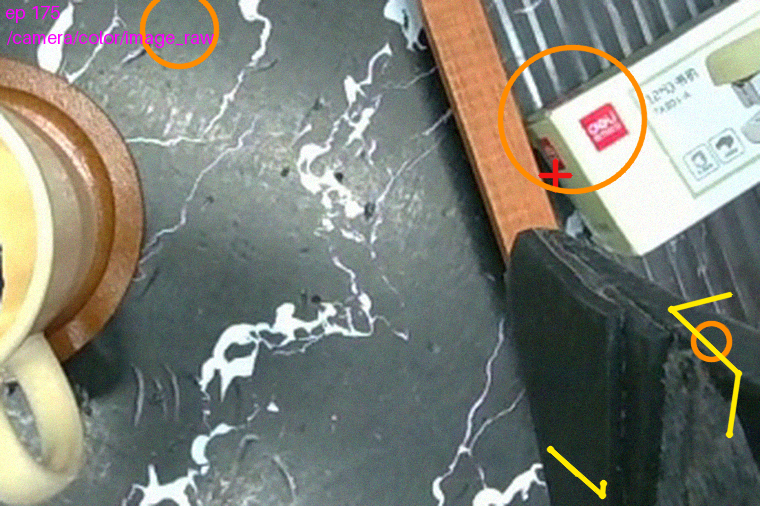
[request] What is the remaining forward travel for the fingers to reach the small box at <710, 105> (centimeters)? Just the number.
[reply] 10.6
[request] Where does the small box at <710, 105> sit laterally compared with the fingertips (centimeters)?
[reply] right 14.4
